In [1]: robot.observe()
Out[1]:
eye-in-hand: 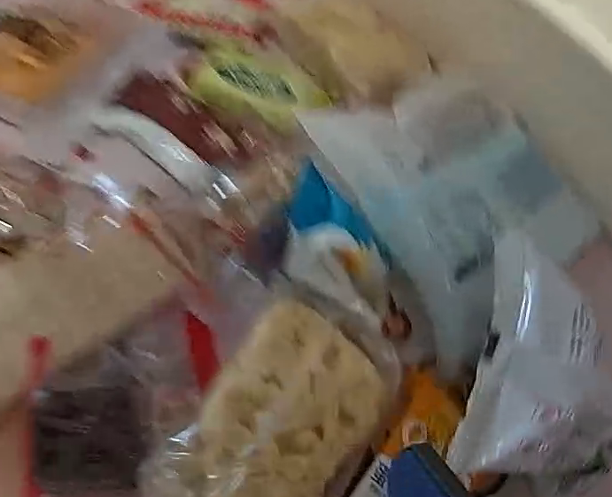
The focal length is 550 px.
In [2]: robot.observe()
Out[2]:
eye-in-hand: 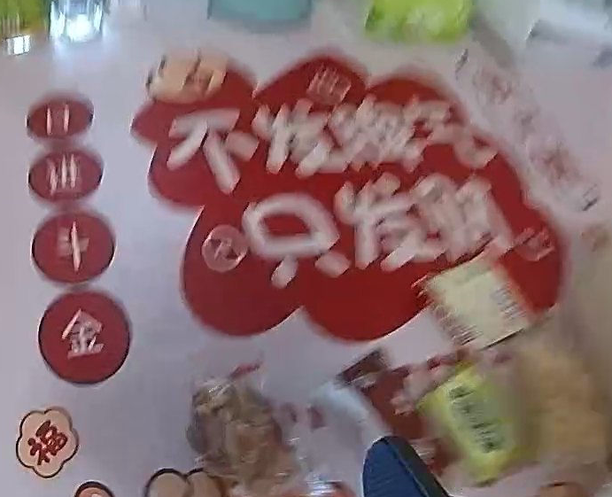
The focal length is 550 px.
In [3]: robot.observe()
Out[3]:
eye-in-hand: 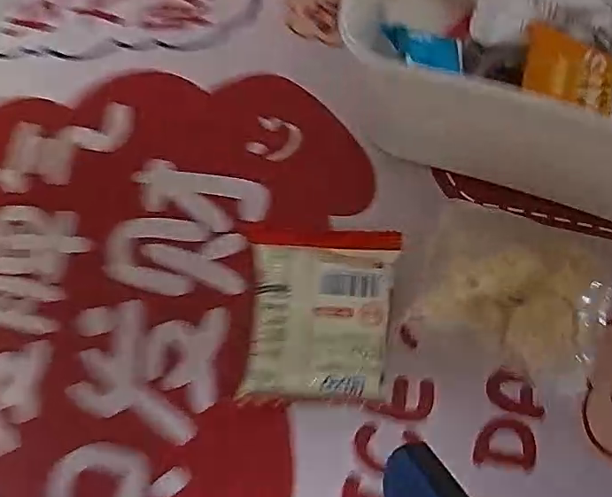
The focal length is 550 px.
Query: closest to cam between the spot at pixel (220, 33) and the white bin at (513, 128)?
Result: The white bin at (513, 128).
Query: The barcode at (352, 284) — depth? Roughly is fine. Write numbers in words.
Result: Twenty-four centimetres.
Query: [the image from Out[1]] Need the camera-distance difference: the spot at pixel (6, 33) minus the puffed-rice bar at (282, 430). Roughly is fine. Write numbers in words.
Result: Five centimetres.
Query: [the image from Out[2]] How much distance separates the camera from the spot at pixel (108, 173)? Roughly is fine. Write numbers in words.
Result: Thirty-seven centimetres.
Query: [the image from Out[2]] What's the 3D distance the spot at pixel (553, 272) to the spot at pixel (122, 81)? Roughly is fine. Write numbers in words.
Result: Thirty-nine centimetres.
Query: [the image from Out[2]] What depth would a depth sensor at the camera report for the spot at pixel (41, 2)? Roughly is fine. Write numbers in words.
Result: Forty-three centimetres.
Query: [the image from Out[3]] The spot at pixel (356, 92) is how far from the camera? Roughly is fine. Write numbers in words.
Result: Twenty-nine centimetres.
